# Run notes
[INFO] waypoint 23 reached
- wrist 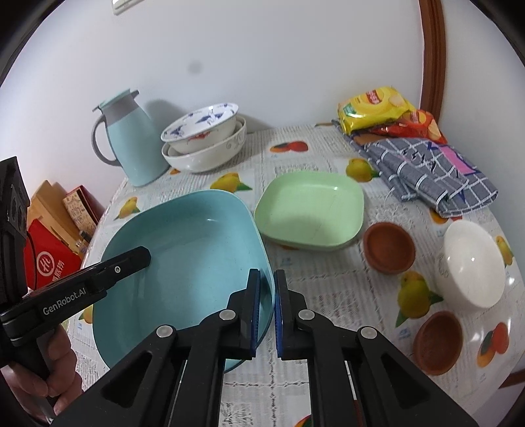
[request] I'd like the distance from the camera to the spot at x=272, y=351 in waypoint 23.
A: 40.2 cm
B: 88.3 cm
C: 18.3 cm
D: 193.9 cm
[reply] C
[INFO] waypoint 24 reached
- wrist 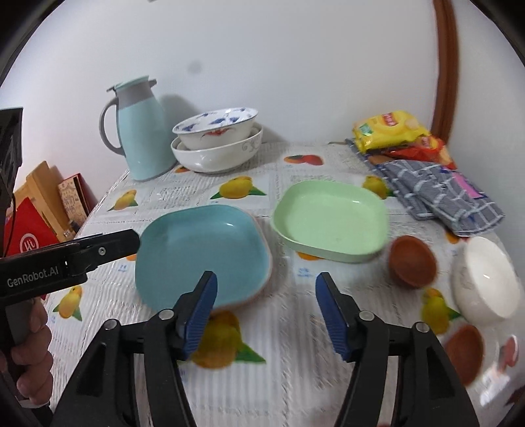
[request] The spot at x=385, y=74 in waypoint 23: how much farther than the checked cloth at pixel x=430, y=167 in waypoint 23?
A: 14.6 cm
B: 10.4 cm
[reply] B
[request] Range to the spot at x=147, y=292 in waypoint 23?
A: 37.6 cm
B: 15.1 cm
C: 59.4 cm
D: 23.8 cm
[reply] B
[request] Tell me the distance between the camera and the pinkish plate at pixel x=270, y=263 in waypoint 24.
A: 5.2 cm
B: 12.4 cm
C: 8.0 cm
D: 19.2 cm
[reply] D
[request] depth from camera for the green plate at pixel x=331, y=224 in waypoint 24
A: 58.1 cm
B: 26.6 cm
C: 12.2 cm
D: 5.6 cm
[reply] B
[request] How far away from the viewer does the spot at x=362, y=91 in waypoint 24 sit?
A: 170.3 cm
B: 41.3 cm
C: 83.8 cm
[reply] B
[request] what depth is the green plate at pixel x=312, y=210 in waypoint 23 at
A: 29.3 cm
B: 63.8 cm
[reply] A
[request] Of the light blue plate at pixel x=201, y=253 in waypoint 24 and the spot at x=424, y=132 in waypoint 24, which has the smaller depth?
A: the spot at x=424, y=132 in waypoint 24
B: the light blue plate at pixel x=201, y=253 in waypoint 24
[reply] B
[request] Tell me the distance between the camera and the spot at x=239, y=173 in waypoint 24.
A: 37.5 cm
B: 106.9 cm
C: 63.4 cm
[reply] A
